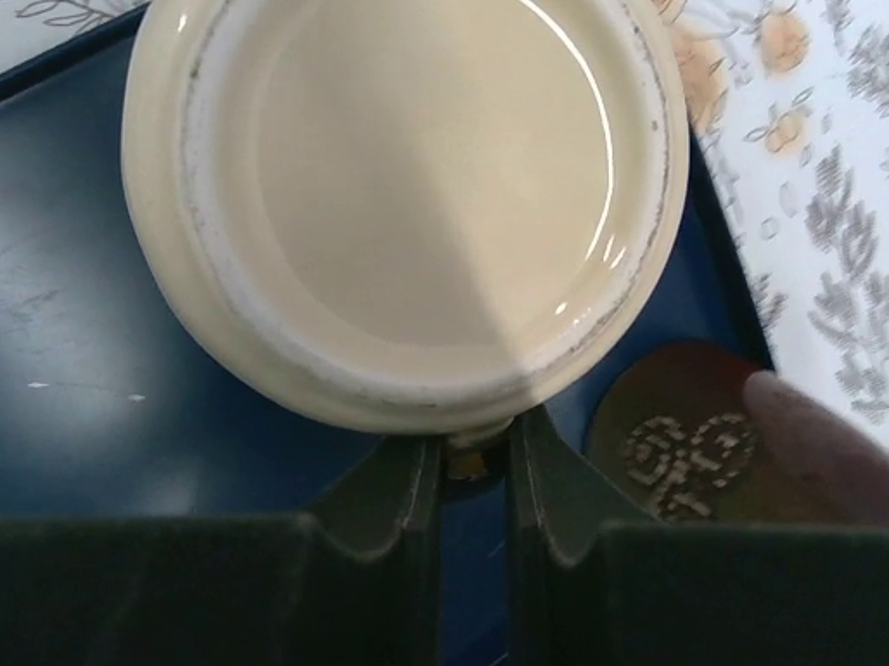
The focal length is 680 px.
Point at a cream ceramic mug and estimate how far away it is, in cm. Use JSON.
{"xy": [405, 128], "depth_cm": 9.4}
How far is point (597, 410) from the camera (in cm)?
21.1
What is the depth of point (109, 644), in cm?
3.0
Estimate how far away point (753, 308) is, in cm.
21.1
